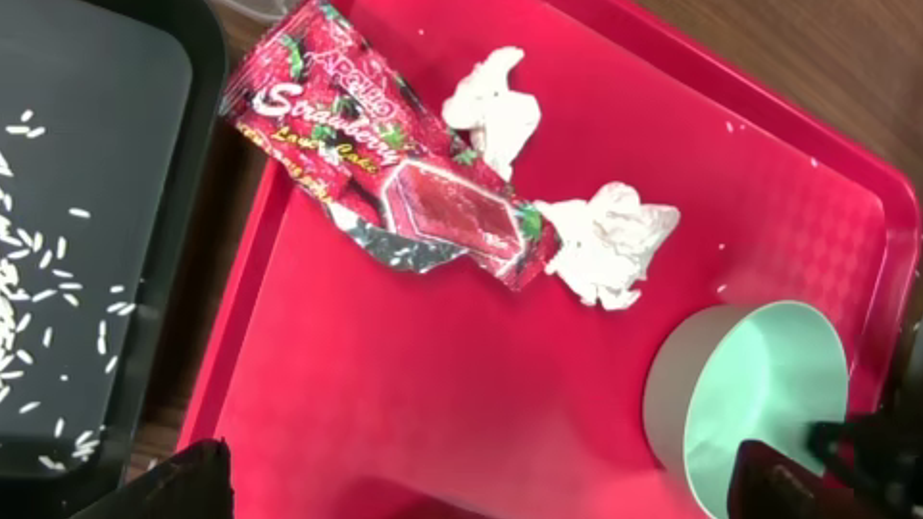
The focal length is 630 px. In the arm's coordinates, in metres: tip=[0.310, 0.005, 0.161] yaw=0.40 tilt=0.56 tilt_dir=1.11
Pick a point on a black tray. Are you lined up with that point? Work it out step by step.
Black tray: pixel (158, 20)
Where the gripper would land: (299, 296)
Error right in the image ≈ -0.047 m
Error up in the image ≈ 0.100 m
Image right, in the arm's axes = (cos(yaw), sin(yaw)) = (cos(0.40), sin(0.40)) = (0.921, 0.389)
Image up, in the arm's axes = (-sin(yaw), cos(yaw)) = (-0.389, 0.921)
Move = error right · image right + error up · image up = -0.047 · (0.921, 0.389) + 0.100 · (-0.389, 0.921) = (-0.082, 0.074) m
Goal = tip + move = (0.310, 0.005) + (-0.082, 0.074) = (0.228, 0.079) m
Length of the move = √((-0.082)² + 0.074²) = 0.110 m
Lined up (within 0.02 m)? 0.110 ≥ 0.02, so no
